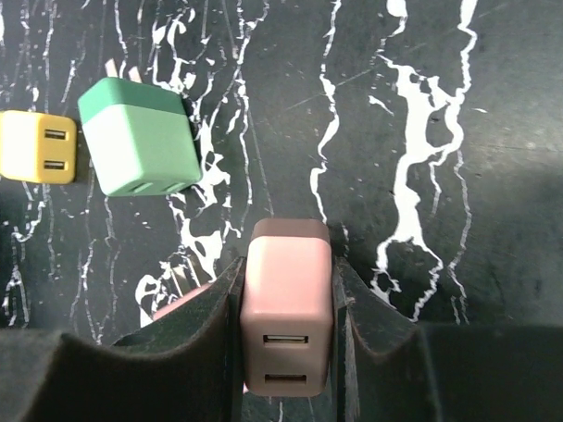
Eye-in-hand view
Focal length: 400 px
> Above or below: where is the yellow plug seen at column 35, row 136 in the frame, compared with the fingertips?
Above.
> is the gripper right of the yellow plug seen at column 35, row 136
Yep.
